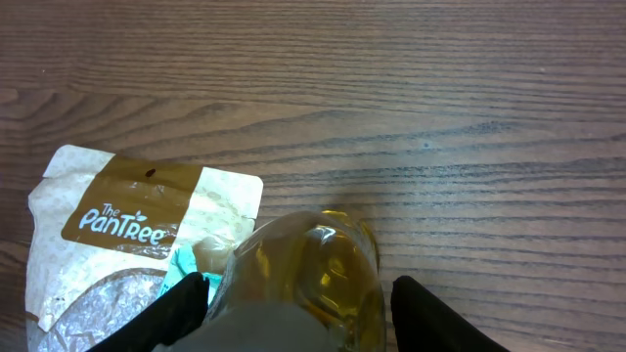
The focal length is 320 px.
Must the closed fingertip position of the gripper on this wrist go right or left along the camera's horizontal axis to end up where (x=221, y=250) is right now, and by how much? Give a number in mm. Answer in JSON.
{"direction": "left", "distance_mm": 54}

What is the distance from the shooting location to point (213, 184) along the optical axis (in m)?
0.21

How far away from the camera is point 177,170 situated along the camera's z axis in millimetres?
217

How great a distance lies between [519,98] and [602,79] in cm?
4.3

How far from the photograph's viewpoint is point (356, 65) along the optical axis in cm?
20.9

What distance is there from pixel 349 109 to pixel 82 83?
0.707ft

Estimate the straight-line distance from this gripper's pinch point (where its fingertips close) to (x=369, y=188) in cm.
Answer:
11.2

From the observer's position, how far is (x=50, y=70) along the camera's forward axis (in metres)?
0.26

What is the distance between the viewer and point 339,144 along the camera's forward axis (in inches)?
8.03

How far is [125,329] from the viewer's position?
62 mm

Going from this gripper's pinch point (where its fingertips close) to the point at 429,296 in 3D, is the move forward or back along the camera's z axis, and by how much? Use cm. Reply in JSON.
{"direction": "back", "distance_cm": 1.8}

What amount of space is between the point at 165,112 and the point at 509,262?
24.4cm

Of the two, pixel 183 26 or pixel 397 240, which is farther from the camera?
pixel 183 26

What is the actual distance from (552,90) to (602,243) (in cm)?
8.9

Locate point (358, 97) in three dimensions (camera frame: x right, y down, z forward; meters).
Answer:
(0.032, -0.050, 0.206)

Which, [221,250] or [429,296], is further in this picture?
[221,250]

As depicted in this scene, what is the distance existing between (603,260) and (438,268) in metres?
0.08

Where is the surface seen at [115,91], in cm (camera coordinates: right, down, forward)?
(-15.1, -6.5, 24.4)

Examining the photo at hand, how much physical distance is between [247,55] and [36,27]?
200 mm

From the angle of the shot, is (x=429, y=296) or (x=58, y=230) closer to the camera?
(x=429, y=296)

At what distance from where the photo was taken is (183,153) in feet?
0.74

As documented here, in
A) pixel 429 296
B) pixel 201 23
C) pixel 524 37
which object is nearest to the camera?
pixel 429 296

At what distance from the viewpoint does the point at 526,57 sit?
7.42 inches

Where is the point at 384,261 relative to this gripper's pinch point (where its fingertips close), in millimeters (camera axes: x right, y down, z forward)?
(45, 17, 95)

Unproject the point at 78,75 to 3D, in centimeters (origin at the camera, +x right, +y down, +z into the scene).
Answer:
(-18.7, -8.0, 25.4)

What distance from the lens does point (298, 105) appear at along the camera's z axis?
8.39 inches

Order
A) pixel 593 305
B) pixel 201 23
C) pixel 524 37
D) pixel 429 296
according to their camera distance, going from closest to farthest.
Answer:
1. pixel 429 296
2. pixel 593 305
3. pixel 524 37
4. pixel 201 23
